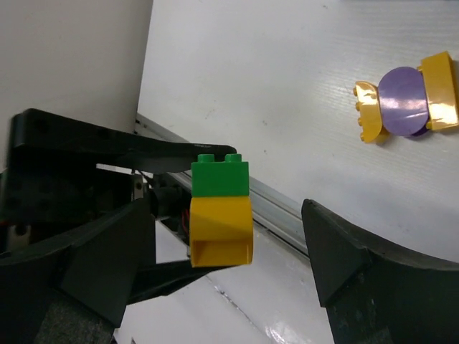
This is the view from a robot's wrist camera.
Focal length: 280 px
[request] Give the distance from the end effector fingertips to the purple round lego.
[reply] approx. 8.3 inches
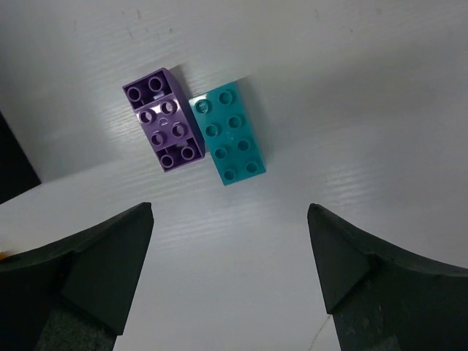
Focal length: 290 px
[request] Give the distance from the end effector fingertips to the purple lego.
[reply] approx. 3.7 inches
